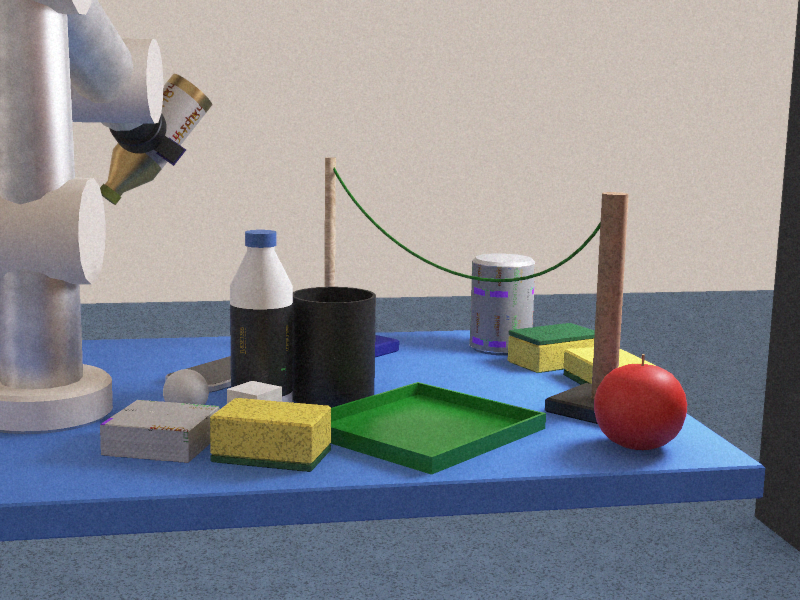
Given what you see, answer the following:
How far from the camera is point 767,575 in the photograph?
102.81 inches

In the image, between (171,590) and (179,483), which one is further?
(171,590)

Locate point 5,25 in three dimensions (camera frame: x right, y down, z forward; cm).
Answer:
(-33.3, -23.2, 95.4)

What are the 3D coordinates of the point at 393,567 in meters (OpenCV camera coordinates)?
(-0.015, 0.620, 2.618)

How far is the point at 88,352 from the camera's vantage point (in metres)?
1.299

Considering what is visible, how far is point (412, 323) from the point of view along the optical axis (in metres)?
5.164

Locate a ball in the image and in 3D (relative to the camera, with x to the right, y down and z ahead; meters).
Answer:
[186, 388], at (-0.199, 0.082, 1.051)

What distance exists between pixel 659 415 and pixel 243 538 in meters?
1.965

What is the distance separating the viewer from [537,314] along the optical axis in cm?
540.7

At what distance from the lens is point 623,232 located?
1058mm

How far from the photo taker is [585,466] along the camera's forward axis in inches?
37.42

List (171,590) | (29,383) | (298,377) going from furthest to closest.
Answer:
(171,590)
(298,377)
(29,383)

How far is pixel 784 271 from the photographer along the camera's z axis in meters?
2.781

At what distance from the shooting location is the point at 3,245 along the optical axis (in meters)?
0.986

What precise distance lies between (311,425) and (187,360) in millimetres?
392

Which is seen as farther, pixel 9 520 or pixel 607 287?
pixel 607 287

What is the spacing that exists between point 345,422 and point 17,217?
34.4 centimetres

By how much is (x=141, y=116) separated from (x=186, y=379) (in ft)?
1.234
